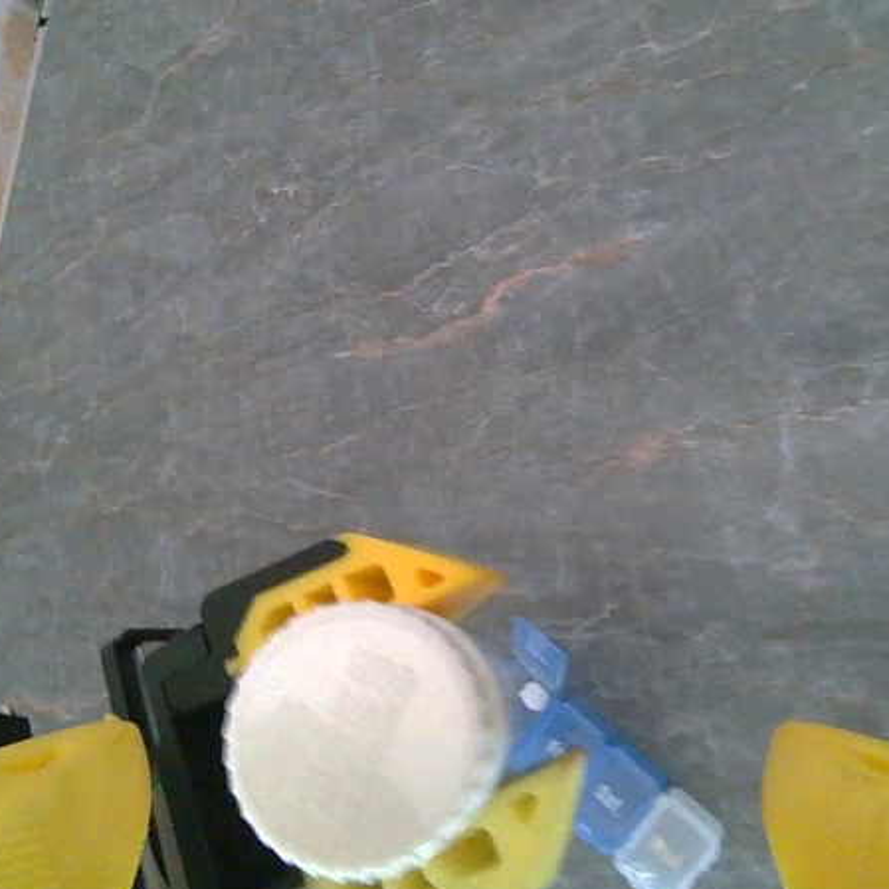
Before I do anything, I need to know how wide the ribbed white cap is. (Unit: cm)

4.3 cm

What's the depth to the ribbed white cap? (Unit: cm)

11.5 cm

